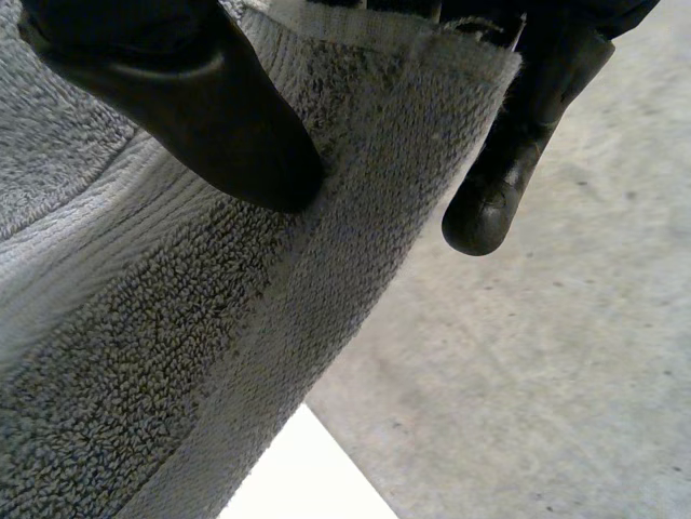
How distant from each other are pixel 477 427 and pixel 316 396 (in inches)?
10.67

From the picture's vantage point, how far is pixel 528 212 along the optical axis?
62.1 cm

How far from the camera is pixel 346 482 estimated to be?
675 millimetres

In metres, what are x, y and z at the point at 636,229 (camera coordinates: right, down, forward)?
(0.404, -0.036, 0.578)

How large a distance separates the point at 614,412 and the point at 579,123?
41.1 centimetres

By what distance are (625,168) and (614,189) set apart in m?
0.032

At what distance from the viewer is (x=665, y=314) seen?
57.2 cm

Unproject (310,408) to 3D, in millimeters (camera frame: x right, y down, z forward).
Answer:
(-55, 269, 752)

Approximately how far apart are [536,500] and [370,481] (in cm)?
25.9

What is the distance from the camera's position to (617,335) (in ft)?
1.944

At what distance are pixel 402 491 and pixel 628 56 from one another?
73.6cm

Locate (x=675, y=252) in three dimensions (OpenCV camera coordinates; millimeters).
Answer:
(448, -5, 565)

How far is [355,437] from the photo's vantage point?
728 millimetres

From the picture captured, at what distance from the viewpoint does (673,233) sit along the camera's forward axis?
0.564 m

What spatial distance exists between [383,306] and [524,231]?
0.799 feet

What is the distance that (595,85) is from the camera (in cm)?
58.6

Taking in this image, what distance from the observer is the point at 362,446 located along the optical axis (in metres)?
0.725

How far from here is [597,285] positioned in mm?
597
